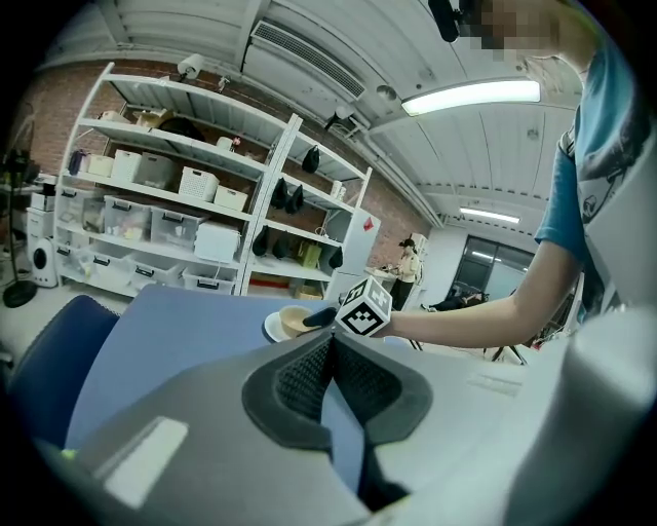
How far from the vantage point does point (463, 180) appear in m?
2.106

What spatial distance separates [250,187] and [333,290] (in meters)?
1.593

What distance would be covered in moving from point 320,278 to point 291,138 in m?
1.403

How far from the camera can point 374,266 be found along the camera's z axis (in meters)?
3.267

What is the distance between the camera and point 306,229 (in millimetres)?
2120

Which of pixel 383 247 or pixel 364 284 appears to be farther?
pixel 383 247

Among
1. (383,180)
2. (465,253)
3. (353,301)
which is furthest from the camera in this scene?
(465,253)

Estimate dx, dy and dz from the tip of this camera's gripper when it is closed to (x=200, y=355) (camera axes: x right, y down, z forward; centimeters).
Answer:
(-24.4, 12.0, 9.7)

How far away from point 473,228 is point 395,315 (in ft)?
16.845

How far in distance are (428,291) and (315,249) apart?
3965 millimetres

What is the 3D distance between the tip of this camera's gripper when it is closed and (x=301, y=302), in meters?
0.504

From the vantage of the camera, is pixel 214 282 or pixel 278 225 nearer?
pixel 214 282

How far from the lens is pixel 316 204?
2.055 meters

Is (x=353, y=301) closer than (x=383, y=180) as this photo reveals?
Yes

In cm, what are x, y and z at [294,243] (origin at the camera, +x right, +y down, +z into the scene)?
(-49.2, -22.5, 205.2)

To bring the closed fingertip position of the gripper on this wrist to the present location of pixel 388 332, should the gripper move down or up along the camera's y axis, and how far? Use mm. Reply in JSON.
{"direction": "down", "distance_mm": 79}

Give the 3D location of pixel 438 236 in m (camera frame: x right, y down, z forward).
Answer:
(3.299, -0.728, 4.154)

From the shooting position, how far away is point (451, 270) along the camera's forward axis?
149.09 inches

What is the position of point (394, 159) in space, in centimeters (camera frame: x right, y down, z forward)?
(120.2, -189.6, 249.5)

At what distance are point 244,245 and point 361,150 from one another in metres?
2.052

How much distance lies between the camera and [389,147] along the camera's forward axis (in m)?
2.199

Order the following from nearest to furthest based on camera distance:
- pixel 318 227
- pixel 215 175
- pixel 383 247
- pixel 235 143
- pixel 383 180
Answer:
pixel 235 143
pixel 215 175
pixel 318 227
pixel 383 180
pixel 383 247

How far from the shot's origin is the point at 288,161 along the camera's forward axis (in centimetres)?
171.2

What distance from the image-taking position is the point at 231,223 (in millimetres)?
1532

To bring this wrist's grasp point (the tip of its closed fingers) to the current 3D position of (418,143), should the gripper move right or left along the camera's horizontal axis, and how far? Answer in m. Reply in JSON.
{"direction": "right", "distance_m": 1.319}

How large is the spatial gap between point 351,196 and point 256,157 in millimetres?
1519

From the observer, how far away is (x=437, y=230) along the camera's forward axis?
13.748 feet
